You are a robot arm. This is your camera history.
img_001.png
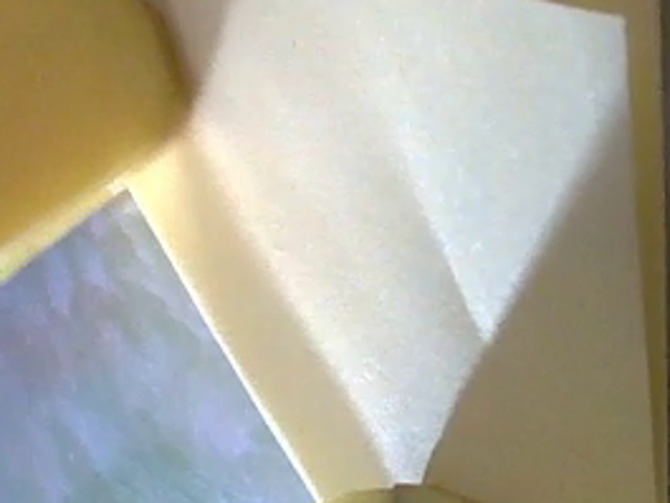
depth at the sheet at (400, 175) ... 0.08 m
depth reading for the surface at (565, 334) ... 0.07 m
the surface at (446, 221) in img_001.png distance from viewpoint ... 0.08 m
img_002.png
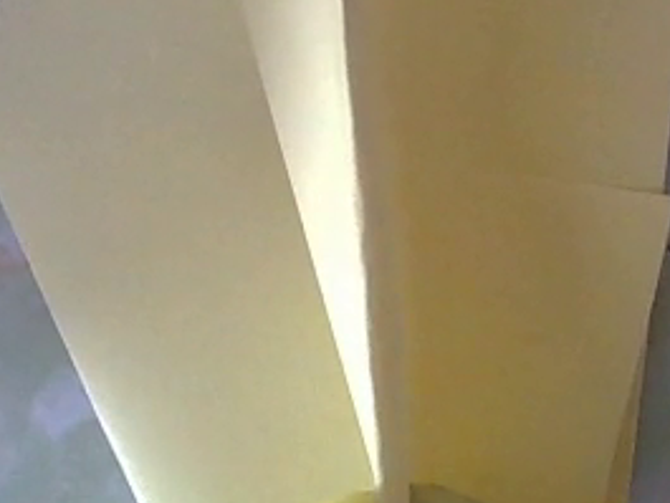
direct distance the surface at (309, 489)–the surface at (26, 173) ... 0.06 m
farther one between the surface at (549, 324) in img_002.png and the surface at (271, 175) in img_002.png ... the surface at (271, 175) in img_002.png
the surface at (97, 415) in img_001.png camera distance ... 0.15 m
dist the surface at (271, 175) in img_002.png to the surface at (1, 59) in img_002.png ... 0.05 m
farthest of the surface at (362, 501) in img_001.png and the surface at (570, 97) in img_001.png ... the surface at (362, 501) in img_001.png
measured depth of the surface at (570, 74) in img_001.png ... 0.06 m
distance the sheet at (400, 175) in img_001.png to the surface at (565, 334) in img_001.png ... 0.02 m
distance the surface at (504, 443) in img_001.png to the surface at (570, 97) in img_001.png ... 0.03 m
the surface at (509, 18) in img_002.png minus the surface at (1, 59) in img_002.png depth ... -0.04 m
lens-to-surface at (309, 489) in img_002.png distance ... 0.11 m
